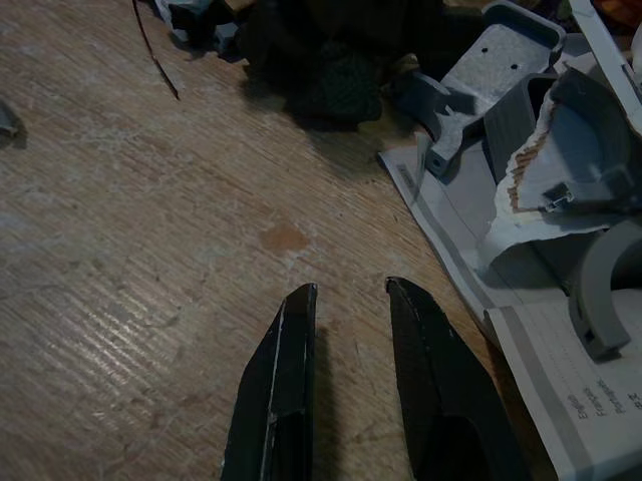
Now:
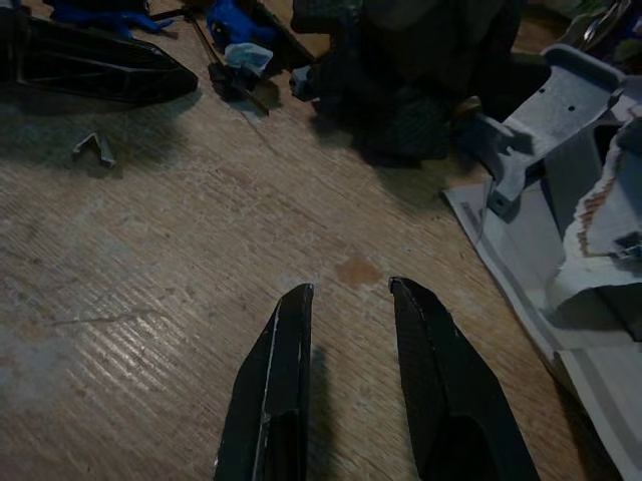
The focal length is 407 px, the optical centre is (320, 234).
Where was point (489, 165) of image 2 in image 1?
[428, 127]
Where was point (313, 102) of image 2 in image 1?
[244, 66]
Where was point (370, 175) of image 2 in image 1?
[302, 140]
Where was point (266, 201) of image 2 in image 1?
[187, 169]
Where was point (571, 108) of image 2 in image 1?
[514, 67]
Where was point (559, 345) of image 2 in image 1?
[491, 303]
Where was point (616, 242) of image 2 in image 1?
[544, 195]
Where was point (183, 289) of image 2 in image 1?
[89, 262]
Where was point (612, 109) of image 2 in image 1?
[554, 66]
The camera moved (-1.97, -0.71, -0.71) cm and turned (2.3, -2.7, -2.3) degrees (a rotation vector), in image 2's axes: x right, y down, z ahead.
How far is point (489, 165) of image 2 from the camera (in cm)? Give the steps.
Same point in image 1: (428, 127)
Lens distortion: small
Corrected for the turn = (428, 127) rotated by (-2.3, 2.7, 2.3) degrees = (452, 148)
Shift in x = 452 − 489 = -37 px
Pixels from centre = 452 − 320 = 132 px
Depth = (focal length × move right − pixels from centre × move ahead) / shift = (407 × (-1.97) − 132 × (-0.71)) / (-37) = (-801.79 − (-93.72)) / (-37) = -708.07 / (-37) = 19.1 cm
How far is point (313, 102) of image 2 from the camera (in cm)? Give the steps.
Same point in image 1: (244, 66)
Lens distortion: small
Corrected for the turn = (244, 66) rotated by (-2.3, 2.7, 2.3) degrees = (271, 83)
Shift in x = 271 − 313 = -42 px
Pixels from centre = 271 − 320 = -49 px
Depth = (focal length × move right − pixels from centre × move ahead) / shift = (407 × (-1.97) − (-49) × (-0.71)) / (-42) = (-801.79 − 34.79) / (-42) = -836.58 / (-42) = 19.9 cm
